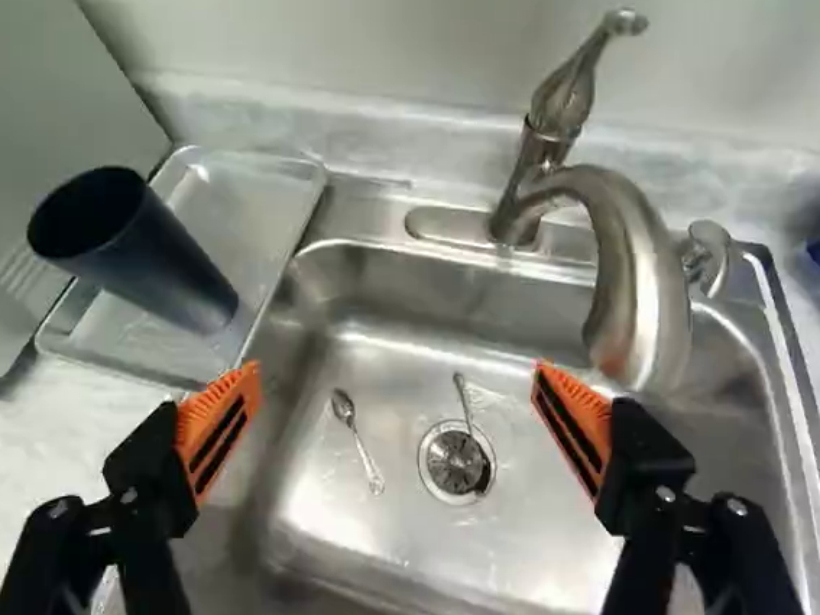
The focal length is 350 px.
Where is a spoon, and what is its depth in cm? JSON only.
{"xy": [343, 405], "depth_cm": 54.1}
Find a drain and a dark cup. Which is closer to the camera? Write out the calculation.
Drain: at (456, 460), depth ~ 50.8 cm
Dark cup: at (101, 226), depth ~ 29.7 cm
Comparison: 29.7 < 50.8
Closer: dark cup
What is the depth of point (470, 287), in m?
0.458
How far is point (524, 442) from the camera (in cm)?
51.3
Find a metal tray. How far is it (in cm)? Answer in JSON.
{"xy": [246, 204], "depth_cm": 47.5}
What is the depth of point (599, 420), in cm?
13.0
